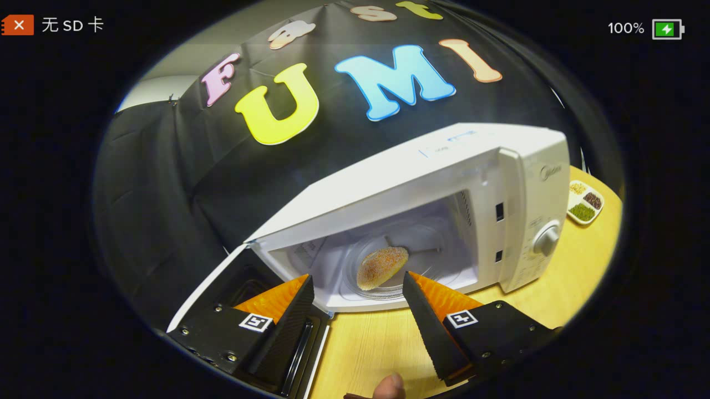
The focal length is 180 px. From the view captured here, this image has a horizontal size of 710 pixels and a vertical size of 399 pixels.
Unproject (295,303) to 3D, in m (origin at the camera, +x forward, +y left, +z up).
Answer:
(0.095, 0.039, -0.075)

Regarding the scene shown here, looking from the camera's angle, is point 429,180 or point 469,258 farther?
point 469,258

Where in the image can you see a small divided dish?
(585, 202)

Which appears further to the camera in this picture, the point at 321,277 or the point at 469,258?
the point at 321,277

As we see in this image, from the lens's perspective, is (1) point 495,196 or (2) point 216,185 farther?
(2) point 216,185

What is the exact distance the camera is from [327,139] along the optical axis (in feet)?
1.735

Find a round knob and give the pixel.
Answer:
[546, 239]

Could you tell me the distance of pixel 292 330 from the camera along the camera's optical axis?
75mm

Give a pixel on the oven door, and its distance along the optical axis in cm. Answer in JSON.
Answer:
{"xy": [222, 288], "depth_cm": 14.1}

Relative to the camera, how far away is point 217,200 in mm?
643

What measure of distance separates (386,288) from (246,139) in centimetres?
70.7

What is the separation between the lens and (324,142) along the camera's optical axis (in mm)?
533

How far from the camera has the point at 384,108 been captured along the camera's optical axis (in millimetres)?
475

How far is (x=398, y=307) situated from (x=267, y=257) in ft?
0.766

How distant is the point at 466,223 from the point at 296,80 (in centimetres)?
67.2

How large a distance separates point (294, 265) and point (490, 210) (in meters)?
0.291

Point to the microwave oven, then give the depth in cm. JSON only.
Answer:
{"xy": [444, 183], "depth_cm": 14.1}

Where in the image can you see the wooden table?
(554,288)

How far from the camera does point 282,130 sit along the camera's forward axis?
0.518 m

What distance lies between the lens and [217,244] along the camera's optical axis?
2.127 feet

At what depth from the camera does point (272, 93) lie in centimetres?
48.3

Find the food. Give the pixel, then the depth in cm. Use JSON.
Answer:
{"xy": [381, 267], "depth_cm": 30.2}

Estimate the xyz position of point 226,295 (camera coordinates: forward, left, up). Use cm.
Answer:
(14.1, 15.3, -12.4)
